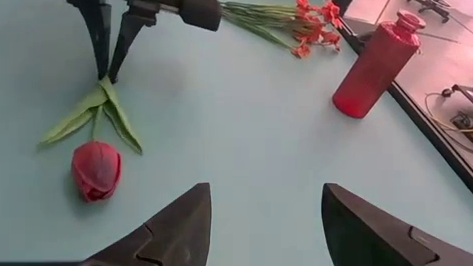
Query: Determine the axial distance between the fingertips and the dark red tulip-like flower. [centimeters]
Result: For the fingertips to be even with the dark red tulip-like flower, the arm must advance 10.2 cm.
Query: right shift needed to reach the dark red tulip-like flower? (Y/N)
Result: N
